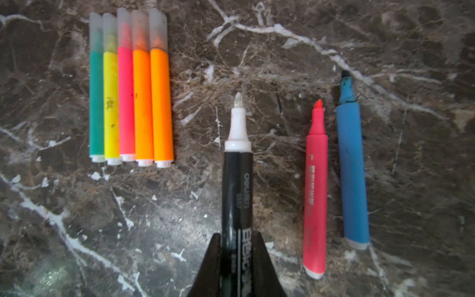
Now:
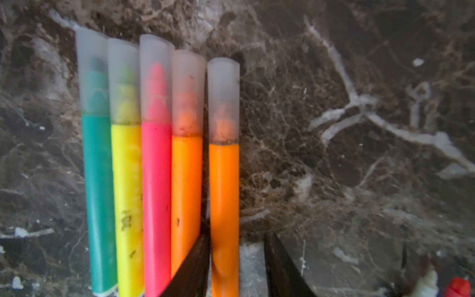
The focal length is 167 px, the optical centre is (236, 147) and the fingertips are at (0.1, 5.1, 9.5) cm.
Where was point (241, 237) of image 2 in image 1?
[178, 114]
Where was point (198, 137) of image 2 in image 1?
[146, 52]
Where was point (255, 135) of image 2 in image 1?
[179, 51]
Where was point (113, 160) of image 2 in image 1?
[103, 72]
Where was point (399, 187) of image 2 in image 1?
[263, 59]
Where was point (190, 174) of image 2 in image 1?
[141, 69]
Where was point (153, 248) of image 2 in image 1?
[123, 114]
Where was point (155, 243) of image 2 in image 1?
[125, 113]
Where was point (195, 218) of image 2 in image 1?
[146, 94]
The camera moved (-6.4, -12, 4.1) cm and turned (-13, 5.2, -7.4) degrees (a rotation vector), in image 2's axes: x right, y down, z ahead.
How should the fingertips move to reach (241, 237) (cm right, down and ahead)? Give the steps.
In image 1: (178, 114)
Lens distortion: small
Without the rotation = (178, 114) rotated by (13, -5.2, 7.4) degrees = (163, 61)
Shift in y = 61 - 237 = -176 px
Pixels from centre = 61 - 147 = -86 px
Depth = (focal length * move down - pixels from centre * move ahead) / shift = (167 * (-12) - (-86) * 4.1) / (-176) = (-2004 - (-352.6)) / (-176) = -1651.4 / (-176) = 9.4 cm
Right of the camera: about 0.3 cm
Down from the camera: about 4.7 cm
From the fingertips = (right, down, depth) - fingertips = (0.3, 4.7, 9.4) - (0.1, 5.1, 9.5) = (0.2, -0.4, -0.1) cm
Would the fingertips close on that exact spot? yes
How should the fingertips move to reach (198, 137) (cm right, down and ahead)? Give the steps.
In image 1: (146, 52)
Lens distortion: small, but non-square pixels can throw off triangulation
Estimated depth: about 8.3 cm
Right of the camera = (x - centre x) * depth / focal length = (198 - 236) * 8.3 / 167 = -1.9 cm
Down from the camera = (y - centre y) * depth / focal length = (137 - 147) * 8.3 / 167 = -0.5 cm
From the fingertips = (right, down, depth) - fingertips = (-1.9, -0.5, 8.3) - (0.1, 5.1, 9.5) = (-2.0, -5.6, -1.2) cm
Would the fingertips close on that exact spot? no
